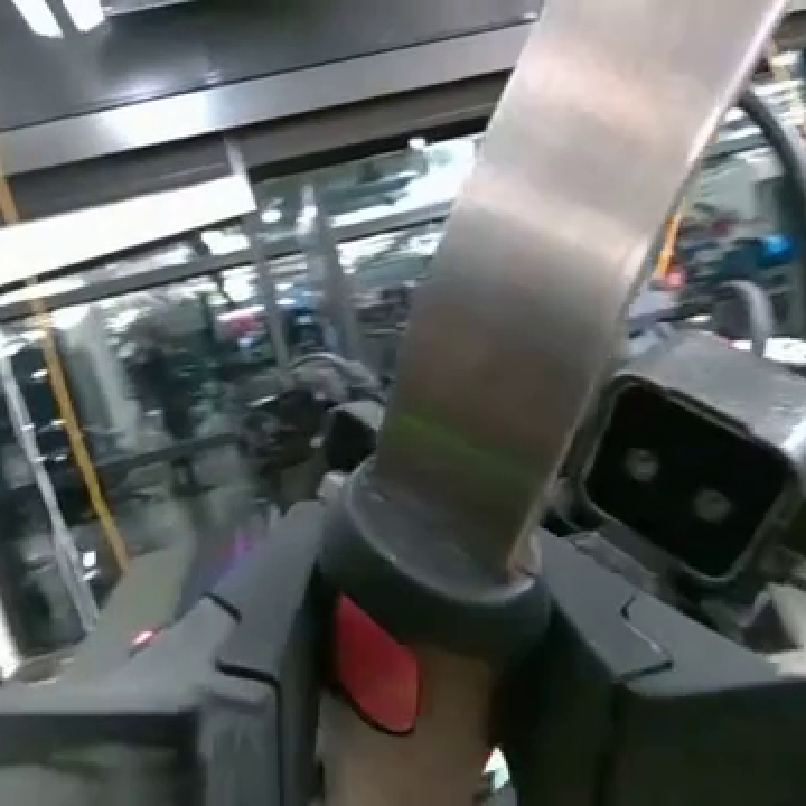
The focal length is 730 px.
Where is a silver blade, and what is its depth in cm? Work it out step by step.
Position in the image: (634, 66)
Edge pixels: (459, 197), (637, 283)
Size in the image = √((637 - 459)² + (283 - 197)²) = 198 px
True size ≈ 1.7 cm
Distance from the camera = focal length · true size / size in the image = 730 · 1.7 / 198 = 6.3 cm
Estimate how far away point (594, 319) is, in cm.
6.4
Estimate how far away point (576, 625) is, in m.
0.068
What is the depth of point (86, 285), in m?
3.619
